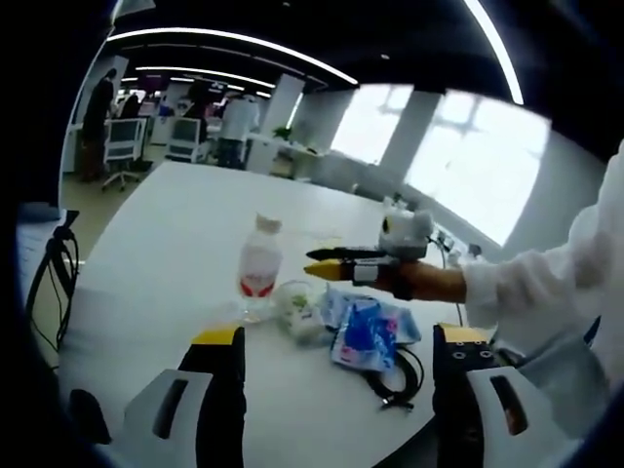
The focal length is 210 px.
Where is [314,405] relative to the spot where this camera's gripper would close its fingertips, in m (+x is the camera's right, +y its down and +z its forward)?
(-0.021, 0.168, 0.086)

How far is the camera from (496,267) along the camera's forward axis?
0.875 ft

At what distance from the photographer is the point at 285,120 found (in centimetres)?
496.0

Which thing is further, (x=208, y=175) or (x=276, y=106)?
(x=276, y=106)

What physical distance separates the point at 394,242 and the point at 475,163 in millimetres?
2738

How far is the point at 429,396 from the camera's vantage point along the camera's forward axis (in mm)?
259

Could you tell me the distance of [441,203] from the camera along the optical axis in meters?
2.522

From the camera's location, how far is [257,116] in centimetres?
229.5

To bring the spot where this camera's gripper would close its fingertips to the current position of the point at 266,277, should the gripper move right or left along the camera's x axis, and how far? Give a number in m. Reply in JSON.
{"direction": "left", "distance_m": 0.082}

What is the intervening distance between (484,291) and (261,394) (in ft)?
1.180

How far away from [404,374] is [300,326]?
0.682 feet

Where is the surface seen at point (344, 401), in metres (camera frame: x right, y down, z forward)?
(0.018, 0.228, 0.228)

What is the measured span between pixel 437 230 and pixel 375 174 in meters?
1.458

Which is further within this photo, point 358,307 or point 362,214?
point 362,214

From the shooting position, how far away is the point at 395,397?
237mm

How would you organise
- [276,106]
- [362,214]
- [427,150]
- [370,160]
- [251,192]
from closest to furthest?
[251,192]
[362,214]
[427,150]
[370,160]
[276,106]

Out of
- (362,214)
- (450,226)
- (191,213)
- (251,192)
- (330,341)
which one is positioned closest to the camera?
(330,341)

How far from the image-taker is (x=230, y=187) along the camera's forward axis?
73.4 cm

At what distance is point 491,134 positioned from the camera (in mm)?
1859

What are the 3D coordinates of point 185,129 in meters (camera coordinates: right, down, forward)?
(-1.755, -1.329, 1.750)

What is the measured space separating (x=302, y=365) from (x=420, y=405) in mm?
214

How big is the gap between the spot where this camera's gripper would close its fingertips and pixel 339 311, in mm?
270

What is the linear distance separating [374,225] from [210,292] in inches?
32.20

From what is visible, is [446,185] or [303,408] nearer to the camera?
[303,408]

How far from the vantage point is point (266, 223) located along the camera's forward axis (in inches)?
9.02

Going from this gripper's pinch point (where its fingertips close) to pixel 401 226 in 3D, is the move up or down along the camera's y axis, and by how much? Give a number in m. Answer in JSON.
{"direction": "up", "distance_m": 0.070}

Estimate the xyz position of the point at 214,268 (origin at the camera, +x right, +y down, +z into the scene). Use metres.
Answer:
(-0.231, 0.056, 0.356)
